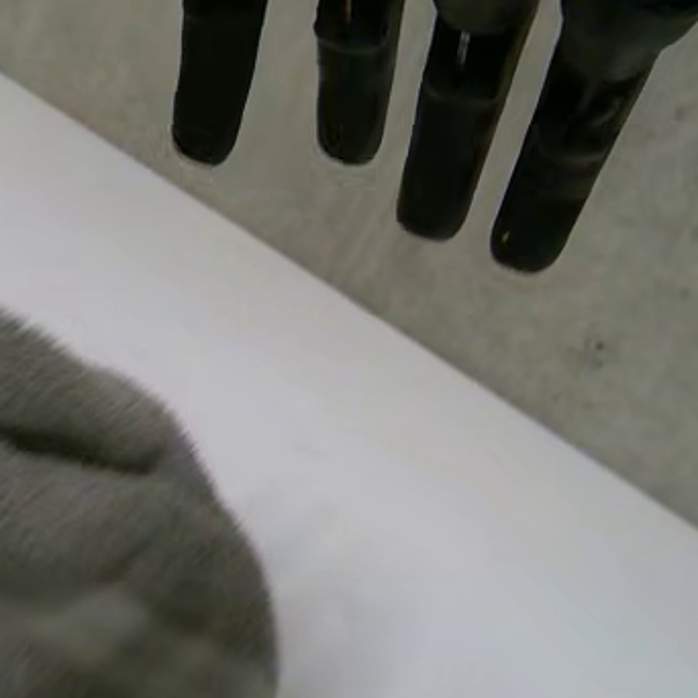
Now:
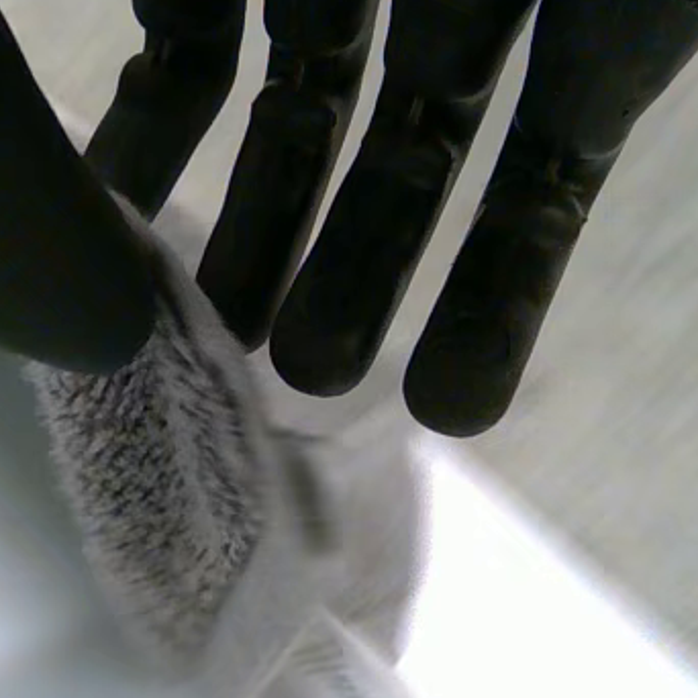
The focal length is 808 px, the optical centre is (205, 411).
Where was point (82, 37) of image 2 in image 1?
[113, 60]
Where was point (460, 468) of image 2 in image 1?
[539, 432]
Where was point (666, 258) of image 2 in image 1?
out of view
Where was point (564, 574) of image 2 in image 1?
[650, 520]
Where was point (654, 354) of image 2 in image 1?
out of view
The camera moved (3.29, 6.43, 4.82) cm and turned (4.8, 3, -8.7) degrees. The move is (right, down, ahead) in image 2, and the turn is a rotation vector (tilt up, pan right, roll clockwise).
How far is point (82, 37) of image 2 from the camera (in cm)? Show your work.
Match in image 1: (113, 60)
Lens distortion: small
With the camera's turn undone = (113, 60) rotated by (-4.8, -3, 8.7) degrees = (122, 123)
Disparity in y = 123 - 37 = 86 px
Pixels from centre = 123 - 411 = -288 px
Depth = (focal length * move down - pixels from centre * move ahead) / disparity = (808 * 6.43 - (-288) * 4.82) / 86 = (5195.44 - (-1388.16)) / 86 = 6583.6 / 86 = 76.6 cm
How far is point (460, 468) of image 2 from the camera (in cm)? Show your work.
Match in image 1: (539, 432)
Lens distortion: small
With the camera's turn undone = (539, 432) rotated by (-4.8, -3, 8.7) degrees = (481, 545)
Disparity in y = 545 - 468 = 77 px
Pixels from centre = 545 - 411 = 134 px
Depth = (focal length * move down - pixels from centre * move ahead) / disparity = (808 * 6.43 - 134 * 4.82) / 77 = (5195.44 - 645.88) / 77 = 4549.56 / 77 = 59.1 cm
